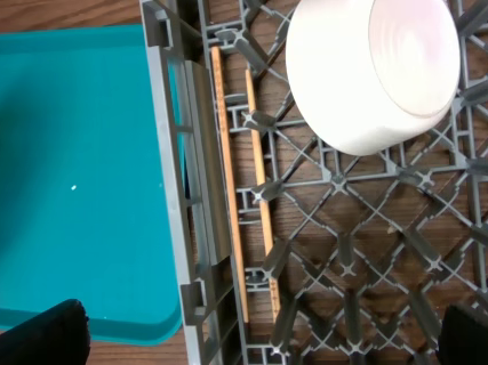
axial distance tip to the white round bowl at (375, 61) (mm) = 140
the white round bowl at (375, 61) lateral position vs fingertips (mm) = right 60
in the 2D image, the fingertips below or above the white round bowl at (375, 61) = below
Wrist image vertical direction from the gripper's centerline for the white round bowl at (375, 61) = up
